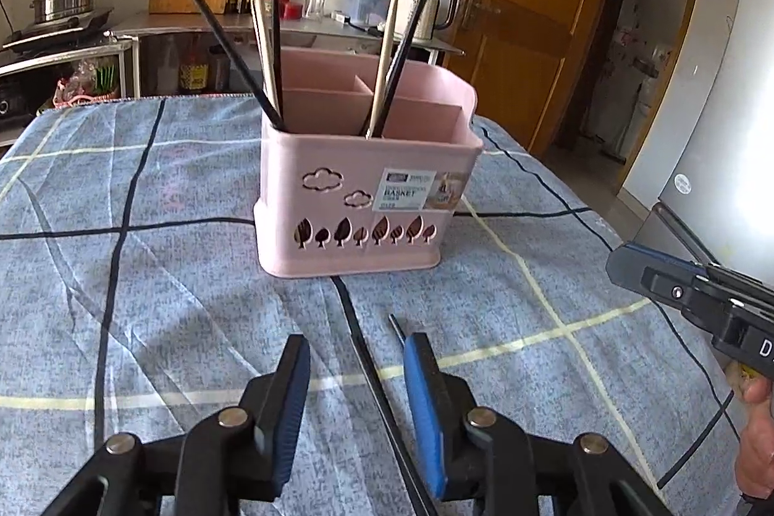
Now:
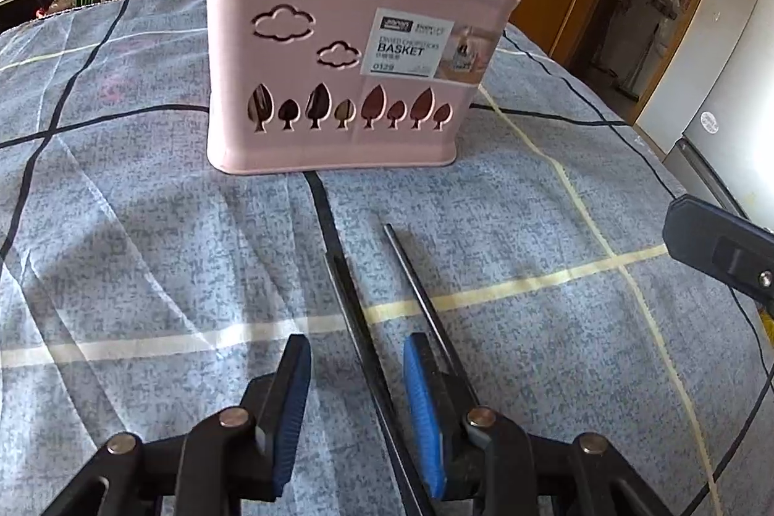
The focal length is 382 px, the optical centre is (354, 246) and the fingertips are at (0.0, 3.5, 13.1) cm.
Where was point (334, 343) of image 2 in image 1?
[359, 391]
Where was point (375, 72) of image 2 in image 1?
[382, 209]
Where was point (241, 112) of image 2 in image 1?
[290, 236]
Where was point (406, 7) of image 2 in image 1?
[403, 165]
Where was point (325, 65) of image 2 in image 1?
[349, 206]
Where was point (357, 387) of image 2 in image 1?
[375, 418]
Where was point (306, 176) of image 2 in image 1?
[333, 280]
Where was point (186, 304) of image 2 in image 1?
[261, 368]
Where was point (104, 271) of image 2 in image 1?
[198, 344]
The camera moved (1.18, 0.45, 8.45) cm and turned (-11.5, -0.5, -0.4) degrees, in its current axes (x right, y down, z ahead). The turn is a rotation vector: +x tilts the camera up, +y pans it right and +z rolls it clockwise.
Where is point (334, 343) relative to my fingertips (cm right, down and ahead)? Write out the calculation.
In image 1: (359, 391)
Lens distortion: too large to triangulate
Estimated depth ≈ 13.9 cm
Right of the camera = (x - centre x) * depth / focal length = (334 - 354) * 13.9 / 382 = -0.7 cm
Down from the camera = (y - centre y) * depth / focal length = (343 - 246) * 13.9 / 382 = 3.5 cm
From the fingertips = (right, down, depth) - fingertips = (-0.7, 3.5, 13.9) - (0.0, 3.5, 13.1) = (-0.7, 0.0, 0.8) cm
Is that point where the fingertips would close? maybe
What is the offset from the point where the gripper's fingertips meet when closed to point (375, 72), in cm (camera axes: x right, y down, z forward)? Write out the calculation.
In image 1: (382, 209)
Lens distortion: too large to triangulate
Estimated depth ≈ 16.4 cm
Right of the camera ≈ 1.0 cm
Down from the camera ≈ -8.1 cm
From the fingertips = (right, down, depth) - fingertips = (1.0, -8.1, 16.4) - (0.0, 3.5, 13.1) = (1.0, -11.6, 3.3) cm
Is that point where the fingertips would close? no
